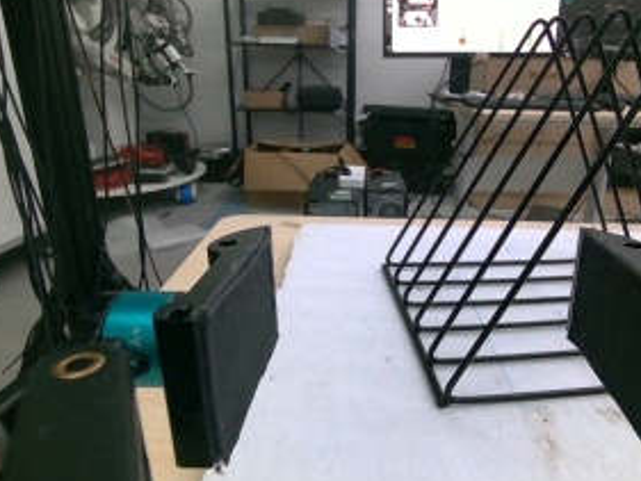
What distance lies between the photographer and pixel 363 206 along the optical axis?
1.72m

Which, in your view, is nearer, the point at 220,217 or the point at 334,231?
the point at 334,231

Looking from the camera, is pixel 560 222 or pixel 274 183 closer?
pixel 560 222

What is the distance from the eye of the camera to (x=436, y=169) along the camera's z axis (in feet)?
8.81

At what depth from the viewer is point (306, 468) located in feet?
0.66

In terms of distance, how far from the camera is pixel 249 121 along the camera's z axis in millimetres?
3240

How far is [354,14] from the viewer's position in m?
2.71

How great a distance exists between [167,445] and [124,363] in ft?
0.62

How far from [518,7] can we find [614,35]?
40.0 centimetres

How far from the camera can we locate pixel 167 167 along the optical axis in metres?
2.69

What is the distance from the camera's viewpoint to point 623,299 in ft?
0.28

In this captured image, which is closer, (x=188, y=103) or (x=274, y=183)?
(x=274, y=183)

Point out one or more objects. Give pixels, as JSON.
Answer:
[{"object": "wire rack", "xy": [564, 240]}]

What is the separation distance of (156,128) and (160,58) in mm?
690

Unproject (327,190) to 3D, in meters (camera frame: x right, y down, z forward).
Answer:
(0.027, -0.168, 1.666)

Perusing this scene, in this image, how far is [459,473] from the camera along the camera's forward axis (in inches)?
7.63

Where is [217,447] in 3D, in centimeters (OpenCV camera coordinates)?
(-1.6, 3.2, 7.9)

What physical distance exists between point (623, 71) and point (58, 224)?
7.839 ft
